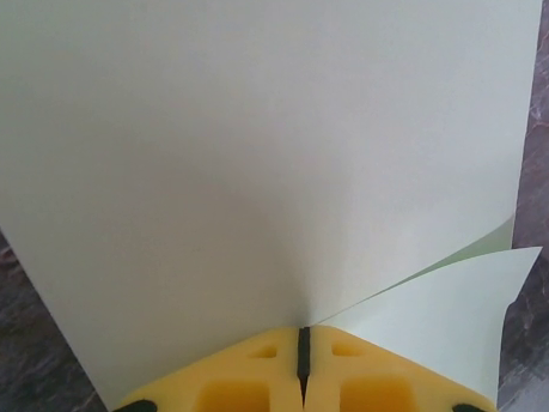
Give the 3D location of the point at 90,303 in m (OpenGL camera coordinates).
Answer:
(-0.027, -0.014, -0.070)

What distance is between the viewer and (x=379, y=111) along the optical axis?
0.084 meters

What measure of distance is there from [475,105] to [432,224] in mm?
28

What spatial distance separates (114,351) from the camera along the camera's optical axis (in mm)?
75

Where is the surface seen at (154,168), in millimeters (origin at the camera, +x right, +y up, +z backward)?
(-17, 5, -67)

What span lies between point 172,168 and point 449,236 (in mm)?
71

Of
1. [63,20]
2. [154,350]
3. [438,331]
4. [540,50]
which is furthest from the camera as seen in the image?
[438,331]

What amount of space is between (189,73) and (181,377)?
0.147 ft

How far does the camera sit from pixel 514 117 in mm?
107

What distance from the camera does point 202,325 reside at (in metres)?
0.082

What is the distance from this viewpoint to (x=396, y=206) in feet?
0.316

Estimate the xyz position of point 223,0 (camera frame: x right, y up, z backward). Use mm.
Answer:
(-7, 28, -63)

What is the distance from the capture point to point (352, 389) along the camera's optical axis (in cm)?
7.2

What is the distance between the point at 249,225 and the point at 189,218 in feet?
0.036

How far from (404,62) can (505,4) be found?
29 millimetres

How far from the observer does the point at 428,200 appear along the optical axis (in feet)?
0.331

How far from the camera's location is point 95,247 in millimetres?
67

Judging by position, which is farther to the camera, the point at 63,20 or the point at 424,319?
the point at 424,319

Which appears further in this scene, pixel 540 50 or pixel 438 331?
pixel 438 331

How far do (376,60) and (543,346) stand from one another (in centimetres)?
13.8

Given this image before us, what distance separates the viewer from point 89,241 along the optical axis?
66mm

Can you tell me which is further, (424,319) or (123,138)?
(424,319)

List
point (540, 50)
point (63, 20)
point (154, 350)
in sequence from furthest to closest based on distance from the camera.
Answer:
point (540, 50) > point (154, 350) > point (63, 20)
